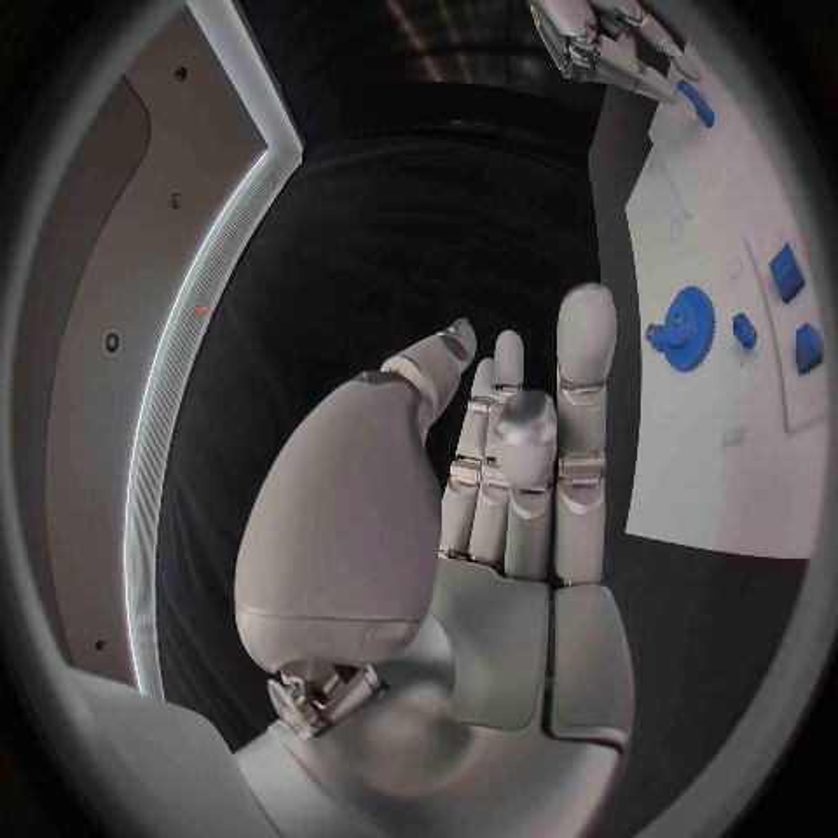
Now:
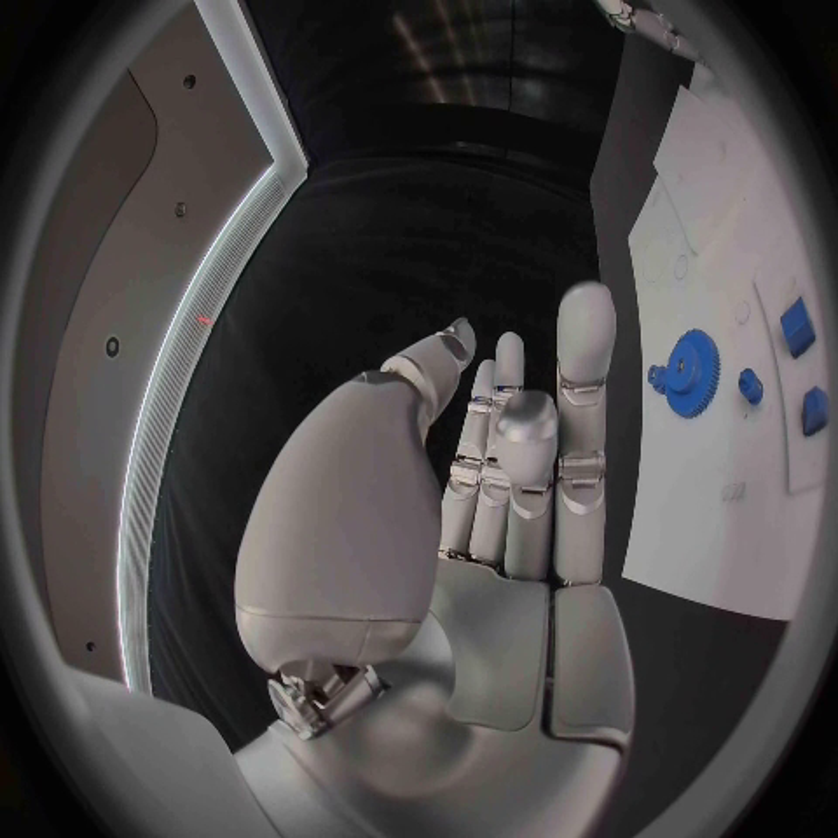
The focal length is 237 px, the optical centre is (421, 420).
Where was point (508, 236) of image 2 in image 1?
[507, 211]
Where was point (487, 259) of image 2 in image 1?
[486, 234]
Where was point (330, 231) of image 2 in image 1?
[327, 213]
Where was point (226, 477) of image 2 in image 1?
[229, 463]
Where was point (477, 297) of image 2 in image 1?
[476, 271]
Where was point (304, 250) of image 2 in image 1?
[301, 233]
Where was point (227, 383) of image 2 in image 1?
[228, 370]
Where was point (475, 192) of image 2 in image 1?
[473, 169]
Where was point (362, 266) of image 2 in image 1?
[360, 245]
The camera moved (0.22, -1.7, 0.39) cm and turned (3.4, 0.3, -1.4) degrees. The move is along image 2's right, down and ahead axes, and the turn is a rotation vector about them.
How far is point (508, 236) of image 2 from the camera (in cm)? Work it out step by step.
Same point in image 1: (507, 211)
Lens distortion: too large to triangulate
Depth ≈ 61.5 cm
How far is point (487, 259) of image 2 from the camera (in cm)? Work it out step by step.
Same point in image 1: (486, 234)
Lens distortion: too large to triangulate
Depth ≈ 61.3 cm
